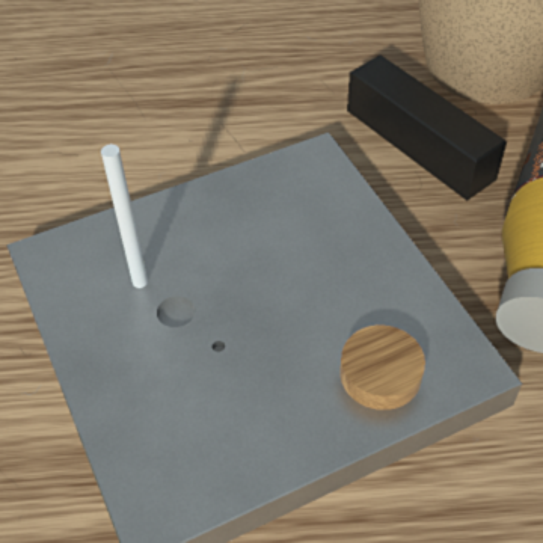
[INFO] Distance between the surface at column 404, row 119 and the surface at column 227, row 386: 14.5 centimeters
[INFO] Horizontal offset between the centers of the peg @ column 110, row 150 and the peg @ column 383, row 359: 9.4 centimeters
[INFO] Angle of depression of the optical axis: 52 degrees
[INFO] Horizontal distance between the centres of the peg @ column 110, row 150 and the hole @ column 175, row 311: 1.9 centimeters
